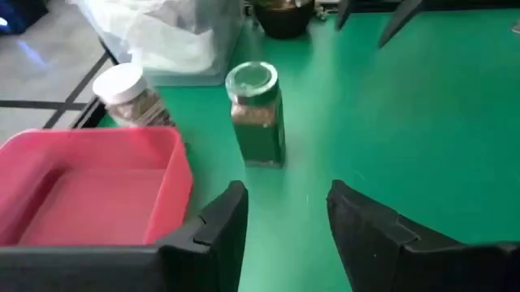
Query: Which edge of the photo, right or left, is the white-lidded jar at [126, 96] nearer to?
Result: Left.
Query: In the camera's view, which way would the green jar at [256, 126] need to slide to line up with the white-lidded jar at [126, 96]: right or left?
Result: Left.
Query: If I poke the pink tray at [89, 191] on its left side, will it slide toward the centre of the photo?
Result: Yes.
